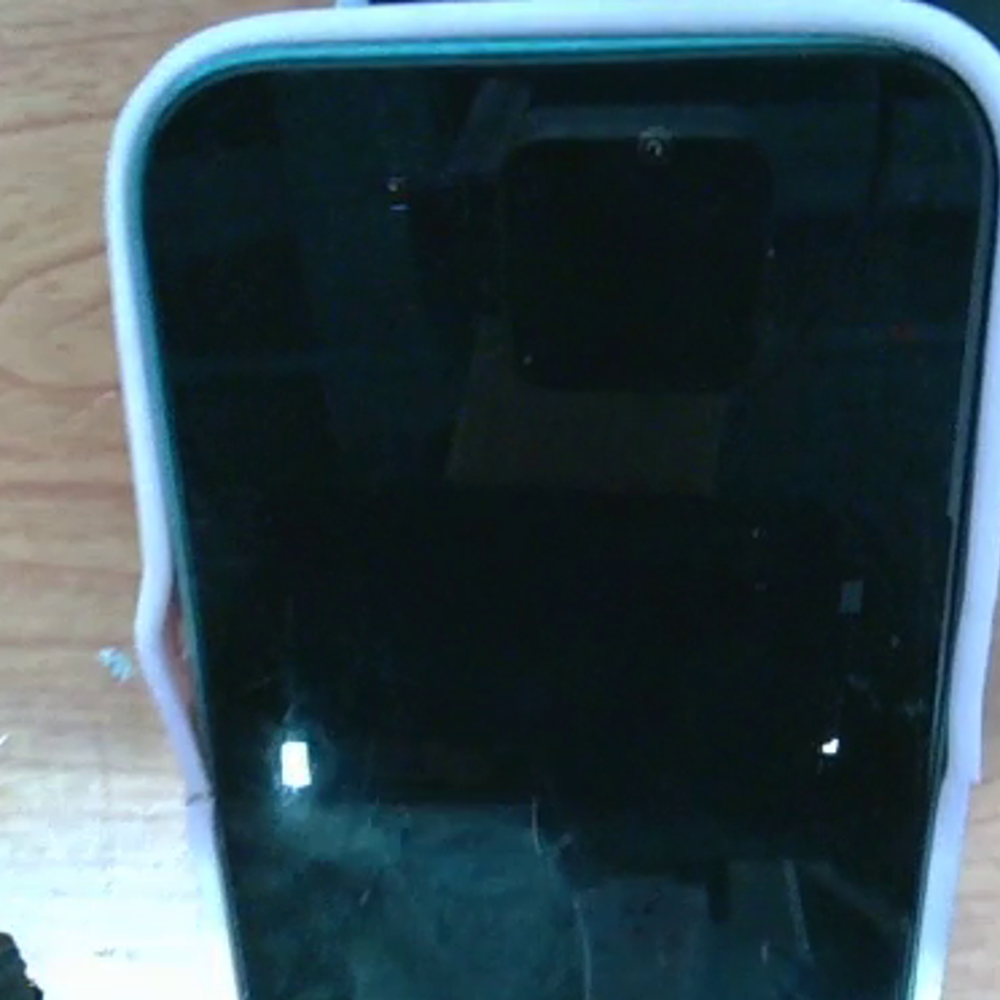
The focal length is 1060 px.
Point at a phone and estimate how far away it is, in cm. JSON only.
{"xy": [573, 342], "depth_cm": 8.8}
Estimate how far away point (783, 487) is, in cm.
9.1
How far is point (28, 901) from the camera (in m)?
0.127
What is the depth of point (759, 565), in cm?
9.3
